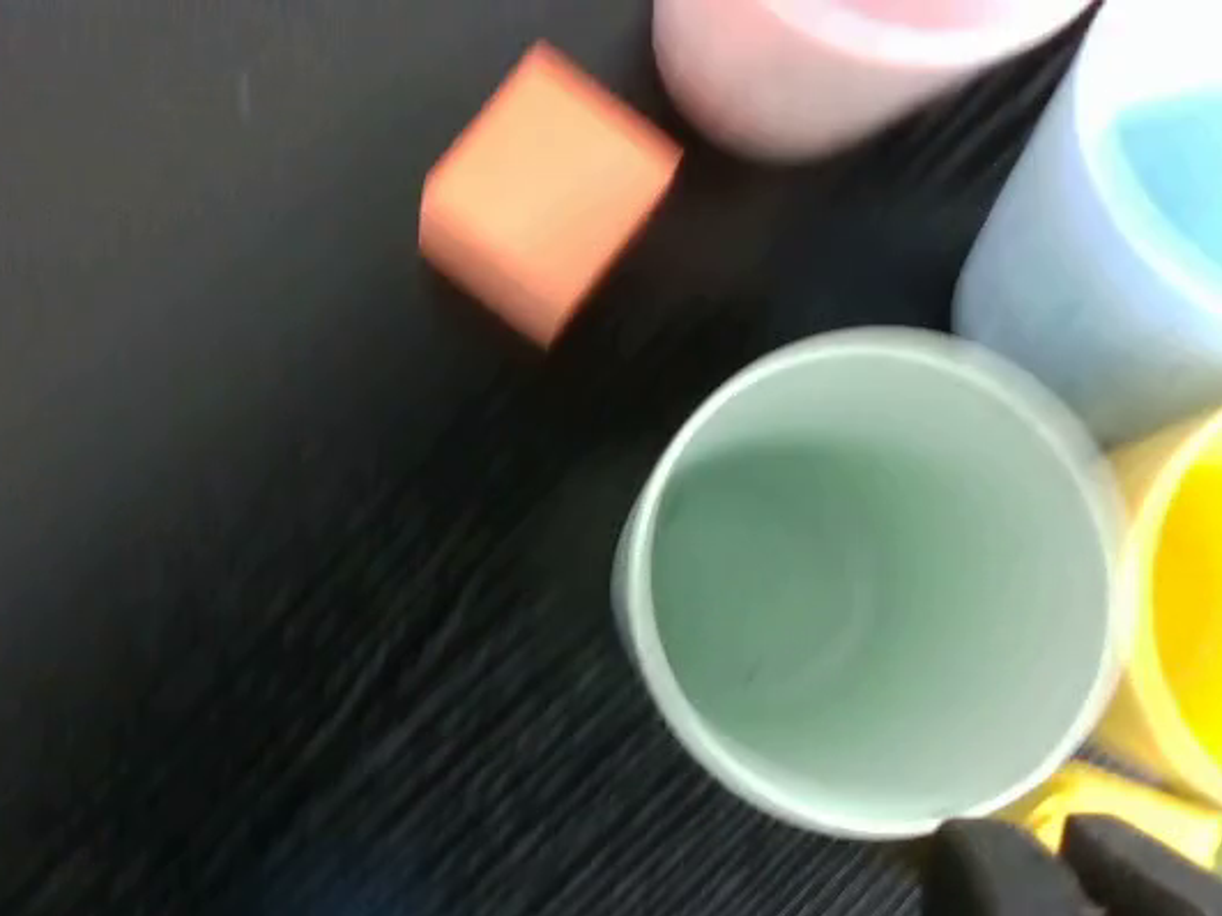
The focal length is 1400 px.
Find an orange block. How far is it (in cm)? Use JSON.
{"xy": [553, 178], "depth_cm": 27.2}
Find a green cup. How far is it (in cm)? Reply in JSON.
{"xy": [864, 576], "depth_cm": 30.7}
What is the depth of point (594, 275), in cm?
27.3
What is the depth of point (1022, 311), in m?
0.287
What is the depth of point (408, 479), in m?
0.309
